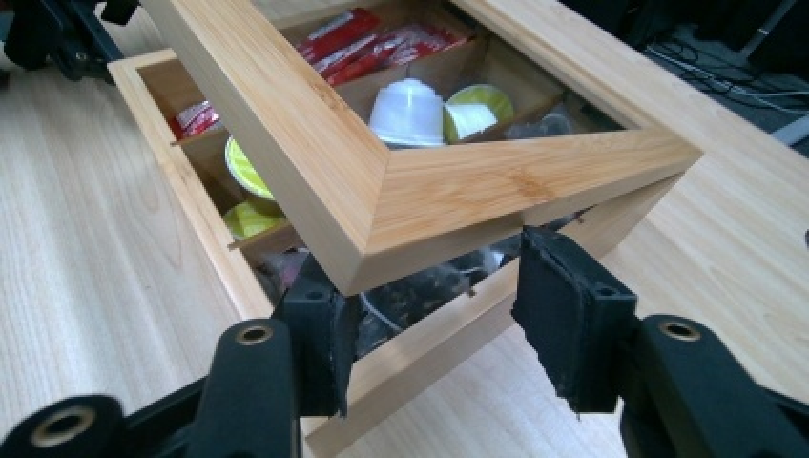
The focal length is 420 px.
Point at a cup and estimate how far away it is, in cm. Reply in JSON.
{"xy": [405, 123], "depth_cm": 23.1}
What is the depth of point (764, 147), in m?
0.362
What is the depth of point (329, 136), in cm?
9.1
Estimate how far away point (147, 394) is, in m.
0.201
